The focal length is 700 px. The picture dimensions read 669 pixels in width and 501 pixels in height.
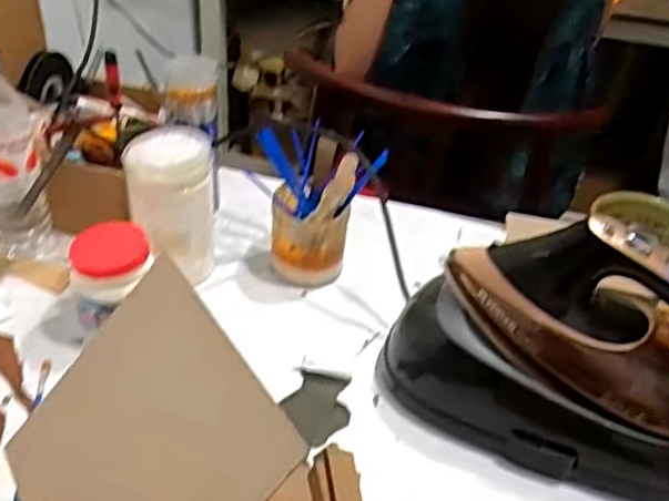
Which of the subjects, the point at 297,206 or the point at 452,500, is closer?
the point at 452,500

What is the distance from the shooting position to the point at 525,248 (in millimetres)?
569

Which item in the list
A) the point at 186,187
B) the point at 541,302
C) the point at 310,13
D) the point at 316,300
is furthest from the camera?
the point at 310,13

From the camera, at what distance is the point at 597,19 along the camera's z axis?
117.1cm

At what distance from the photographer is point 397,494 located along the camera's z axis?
0.577 metres

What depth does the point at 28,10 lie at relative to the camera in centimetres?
78.2

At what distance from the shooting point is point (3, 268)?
0.731 metres

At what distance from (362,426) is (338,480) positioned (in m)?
0.189

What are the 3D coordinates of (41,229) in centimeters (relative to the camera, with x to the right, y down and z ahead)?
(-32.1, -2.2, 75.9)

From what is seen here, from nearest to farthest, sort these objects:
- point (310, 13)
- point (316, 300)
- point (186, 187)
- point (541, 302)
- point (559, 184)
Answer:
1. point (541, 302)
2. point (186, 187)
3. point (316, 300)
4. point (559, 184)
5. point (310, 13)

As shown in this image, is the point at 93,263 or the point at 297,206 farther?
the point at 297,206

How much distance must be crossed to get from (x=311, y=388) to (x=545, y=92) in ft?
2.486

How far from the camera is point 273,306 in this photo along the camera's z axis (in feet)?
2.400

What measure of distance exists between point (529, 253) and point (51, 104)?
1.951 feet

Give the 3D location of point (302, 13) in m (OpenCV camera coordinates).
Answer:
(-0.085, -0.621, 1.839)

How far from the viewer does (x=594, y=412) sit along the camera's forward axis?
57.1 cm

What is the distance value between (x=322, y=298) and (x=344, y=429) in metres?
0.173

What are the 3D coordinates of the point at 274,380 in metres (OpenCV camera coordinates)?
(-0.055, 0.121, 0.648)

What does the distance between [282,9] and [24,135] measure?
127.3cm

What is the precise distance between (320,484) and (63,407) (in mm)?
179

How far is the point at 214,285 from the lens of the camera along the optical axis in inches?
28.97

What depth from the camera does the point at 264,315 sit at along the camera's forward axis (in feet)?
2.356

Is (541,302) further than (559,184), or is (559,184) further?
(559,184)
